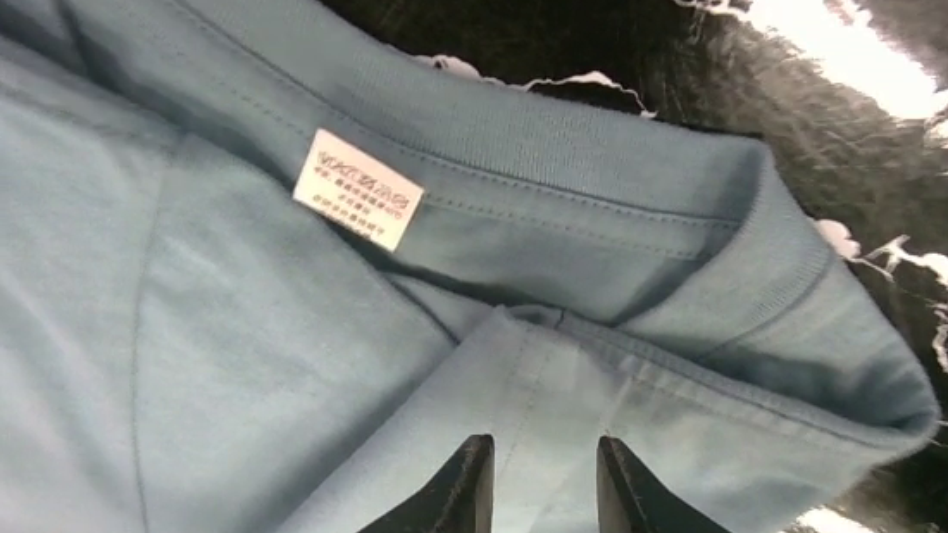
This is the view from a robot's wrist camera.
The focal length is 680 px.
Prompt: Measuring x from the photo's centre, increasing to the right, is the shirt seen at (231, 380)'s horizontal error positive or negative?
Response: Negative

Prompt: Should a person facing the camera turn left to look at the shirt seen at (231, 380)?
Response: No

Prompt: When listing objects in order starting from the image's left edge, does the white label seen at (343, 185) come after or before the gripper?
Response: Before

